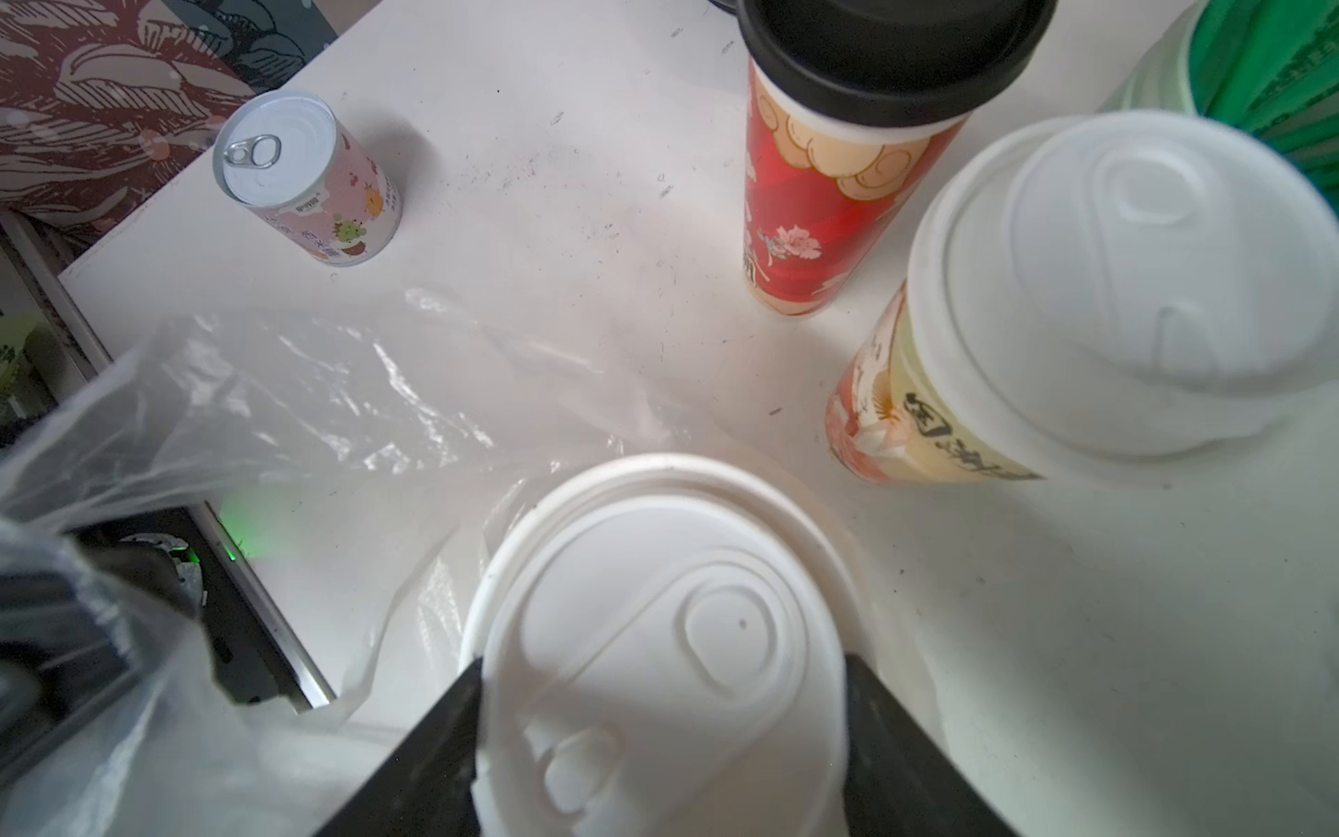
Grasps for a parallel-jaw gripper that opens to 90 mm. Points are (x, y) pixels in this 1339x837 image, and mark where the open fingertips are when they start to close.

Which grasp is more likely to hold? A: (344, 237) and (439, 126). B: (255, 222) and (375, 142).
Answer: B

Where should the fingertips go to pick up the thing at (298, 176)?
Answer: [[264, 238], [367, 132]]

